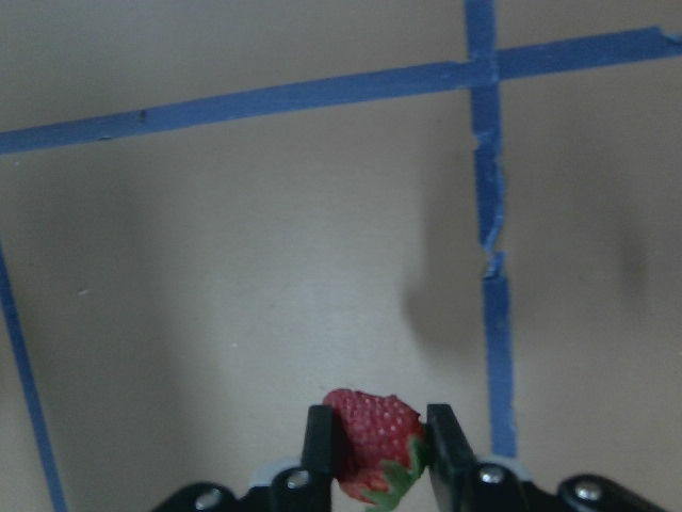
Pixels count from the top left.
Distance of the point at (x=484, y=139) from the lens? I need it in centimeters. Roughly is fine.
17 cm.
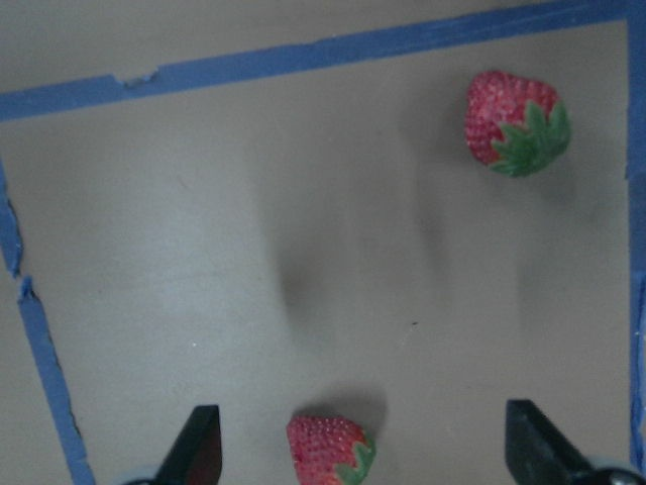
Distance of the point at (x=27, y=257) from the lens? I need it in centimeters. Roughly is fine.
18 cm.
